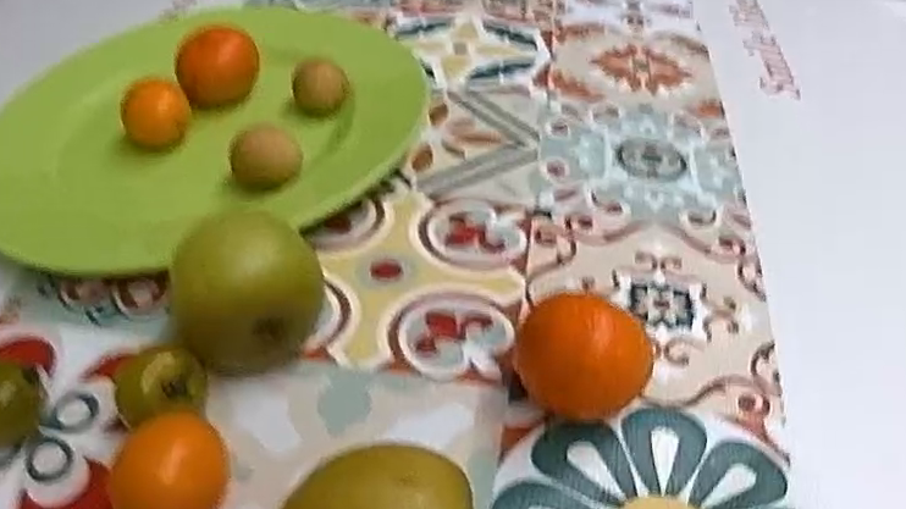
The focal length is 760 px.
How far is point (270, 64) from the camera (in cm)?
36.9
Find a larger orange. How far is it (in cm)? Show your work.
Pixel: (584, 353)
Opposite edges: (515, 339), (651, 378)
Size in the image = sqrt((651 - 515)**2 + (378 - 339)**2) = 141 px
True size ~ 4.0 cm
Depth = focal length * true size / size in the image = 760 * 4.0 / 141 = 21.6 cm
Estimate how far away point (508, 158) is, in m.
0.31
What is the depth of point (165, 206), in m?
0.30
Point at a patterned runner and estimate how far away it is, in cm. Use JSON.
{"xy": [617, 132], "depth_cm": 32.4}
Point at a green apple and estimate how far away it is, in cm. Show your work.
Pixel: (247, 291)
Opposite edges: (215, 373), (273, 218)
Size in the image = sqrt((273 - 215)**2 + (373 - 218)**2) = 165 px
True size ~ 5.0 cm
Depth = focal length * true size / size in the image = 760 * 5.0 / 165 = 23.0 cm
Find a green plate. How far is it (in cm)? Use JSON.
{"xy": [55, 192], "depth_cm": 30.7}
